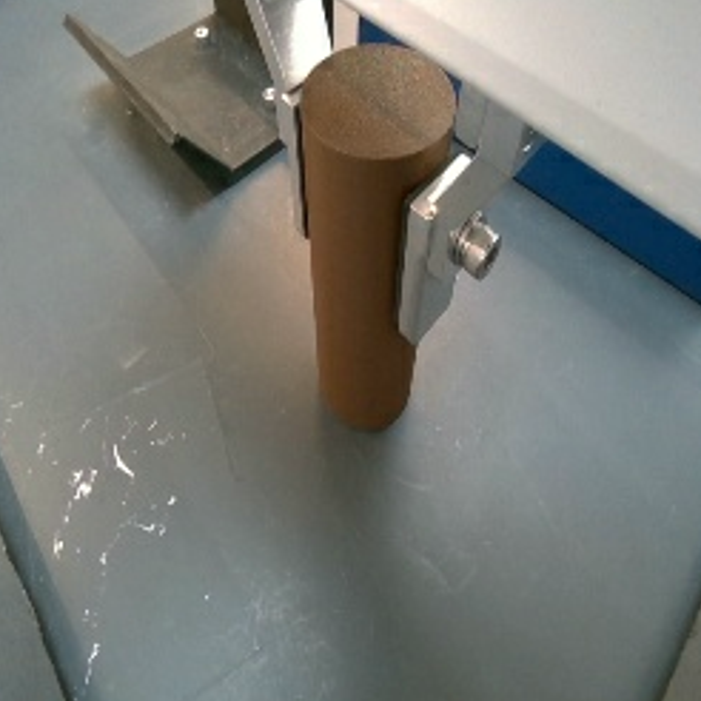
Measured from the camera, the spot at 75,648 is 15 cm away.
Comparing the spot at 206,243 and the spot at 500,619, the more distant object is the spot at 206,243.
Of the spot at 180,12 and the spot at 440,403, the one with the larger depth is the spot at 180,12.
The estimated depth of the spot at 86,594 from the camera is 15 cm.
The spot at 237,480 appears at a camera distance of 17 cm.
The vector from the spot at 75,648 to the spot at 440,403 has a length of 15 cm.
